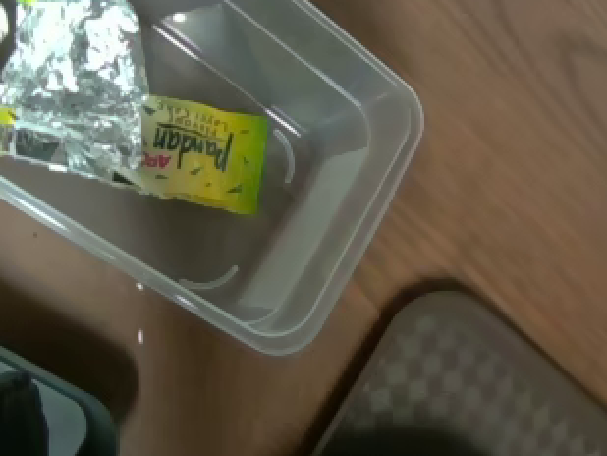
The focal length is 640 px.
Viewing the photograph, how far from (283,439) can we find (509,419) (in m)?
0.15

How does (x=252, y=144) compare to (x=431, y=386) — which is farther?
(x=431, y=386)

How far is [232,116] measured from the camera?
0.34 m

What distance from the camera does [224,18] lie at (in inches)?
11.78

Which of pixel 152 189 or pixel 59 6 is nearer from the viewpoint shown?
pixel 59 6

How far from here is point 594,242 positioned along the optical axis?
44.5cm

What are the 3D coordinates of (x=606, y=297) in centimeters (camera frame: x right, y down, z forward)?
(21.4, 4.9, 44.4)

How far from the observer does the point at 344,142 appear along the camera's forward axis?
1.079 ft

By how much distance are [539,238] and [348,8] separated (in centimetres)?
19.9

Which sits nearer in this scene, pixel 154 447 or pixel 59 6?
pixel 59 6

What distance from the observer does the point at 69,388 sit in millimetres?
303

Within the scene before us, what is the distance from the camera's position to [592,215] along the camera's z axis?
1.467 feet

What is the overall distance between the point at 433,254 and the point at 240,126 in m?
0.14

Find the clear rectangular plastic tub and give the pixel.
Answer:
[360,148]

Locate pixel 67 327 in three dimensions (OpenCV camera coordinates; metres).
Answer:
(-0.112, 0.047, 0.313)

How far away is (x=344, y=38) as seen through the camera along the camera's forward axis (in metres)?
0.27

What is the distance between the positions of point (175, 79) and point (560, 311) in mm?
291

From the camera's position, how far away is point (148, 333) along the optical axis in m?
0.33
